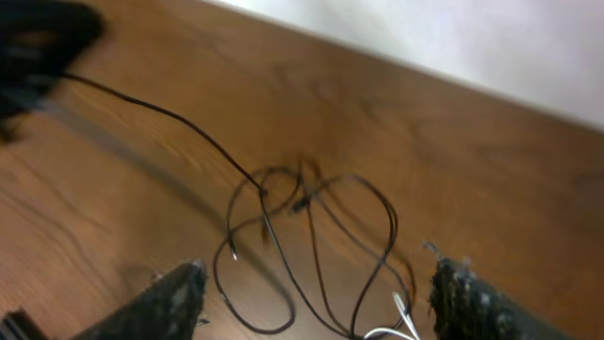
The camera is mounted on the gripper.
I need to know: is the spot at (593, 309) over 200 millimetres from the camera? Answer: yep
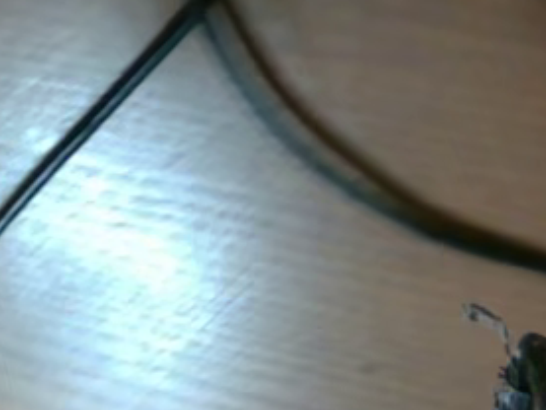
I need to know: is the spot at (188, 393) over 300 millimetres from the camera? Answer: nope
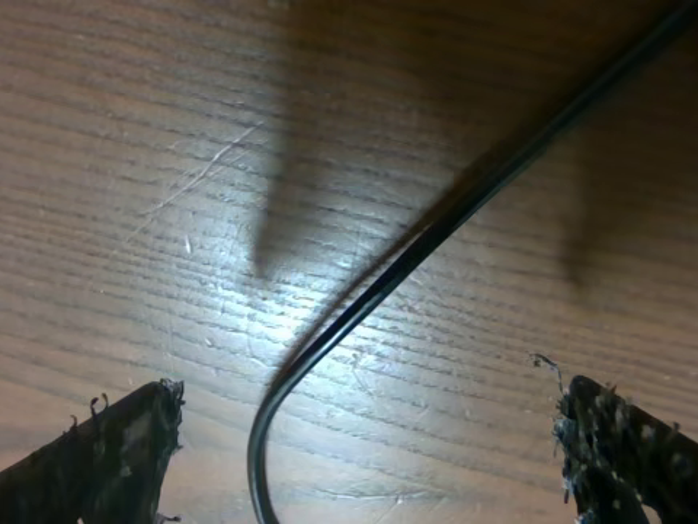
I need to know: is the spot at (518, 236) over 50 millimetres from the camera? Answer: yep
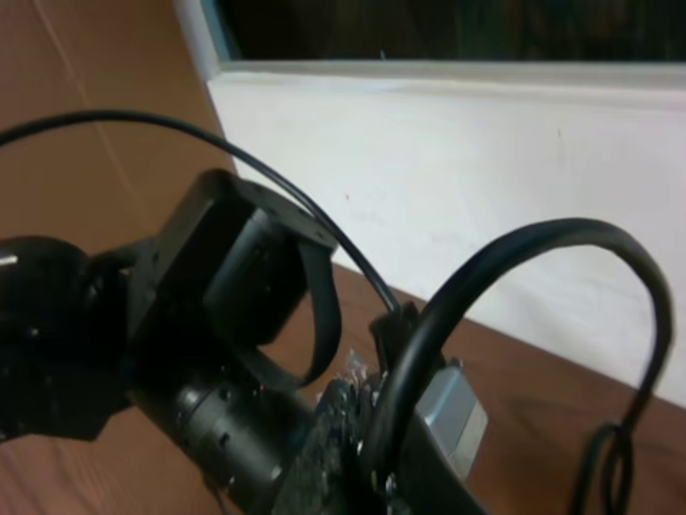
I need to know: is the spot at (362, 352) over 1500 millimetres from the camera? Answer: nope
